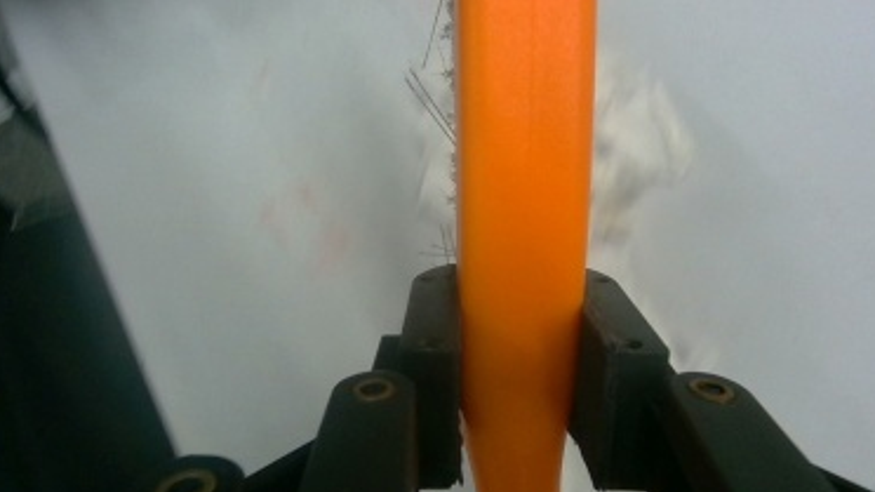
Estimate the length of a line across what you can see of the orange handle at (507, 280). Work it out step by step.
Real size ≈ 2.1 cm
Opposite edges: (459, 280), (582, 280)
Size in the image = 582 − 459 = 123 px
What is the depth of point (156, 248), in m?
0.256
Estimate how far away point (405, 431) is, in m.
0.063
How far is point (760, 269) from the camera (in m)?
0.224
